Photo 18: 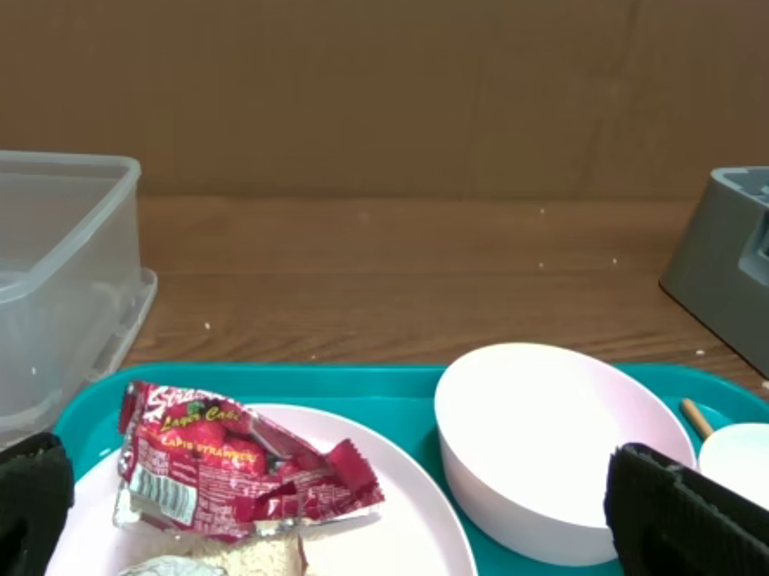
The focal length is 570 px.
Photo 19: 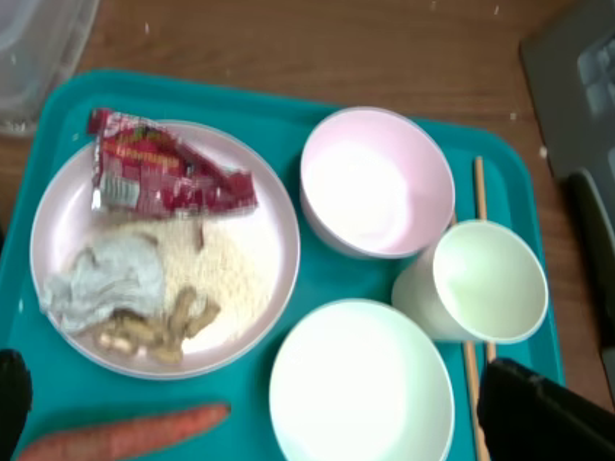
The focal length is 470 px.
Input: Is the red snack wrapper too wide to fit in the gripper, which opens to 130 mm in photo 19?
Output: Nope.
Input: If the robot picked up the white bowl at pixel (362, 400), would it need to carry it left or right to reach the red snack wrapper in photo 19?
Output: left
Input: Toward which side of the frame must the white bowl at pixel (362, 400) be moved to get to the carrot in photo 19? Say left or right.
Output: left
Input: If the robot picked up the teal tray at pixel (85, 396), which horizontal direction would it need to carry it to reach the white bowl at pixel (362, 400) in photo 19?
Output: right
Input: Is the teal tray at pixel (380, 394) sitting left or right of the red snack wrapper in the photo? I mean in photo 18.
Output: right
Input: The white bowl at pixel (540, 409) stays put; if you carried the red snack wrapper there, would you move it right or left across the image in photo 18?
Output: right
